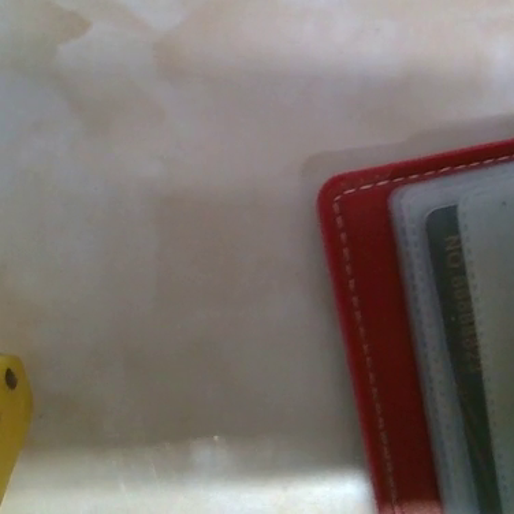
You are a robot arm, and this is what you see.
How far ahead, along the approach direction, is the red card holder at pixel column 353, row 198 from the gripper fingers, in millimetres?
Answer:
About 19 millimetres.
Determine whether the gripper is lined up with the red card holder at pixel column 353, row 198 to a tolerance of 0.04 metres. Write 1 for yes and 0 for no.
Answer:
1
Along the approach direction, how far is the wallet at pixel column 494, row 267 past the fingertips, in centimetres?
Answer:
About 1.1 centimetres.
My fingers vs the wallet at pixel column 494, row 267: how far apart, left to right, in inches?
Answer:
1.4 inches right.
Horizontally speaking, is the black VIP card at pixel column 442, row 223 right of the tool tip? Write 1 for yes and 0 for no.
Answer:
1
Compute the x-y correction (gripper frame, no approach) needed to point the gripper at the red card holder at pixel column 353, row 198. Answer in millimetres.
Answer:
10 millimetres right, 27 millimetres up.
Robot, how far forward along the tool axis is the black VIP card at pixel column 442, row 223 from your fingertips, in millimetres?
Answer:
About 14 millimetres.
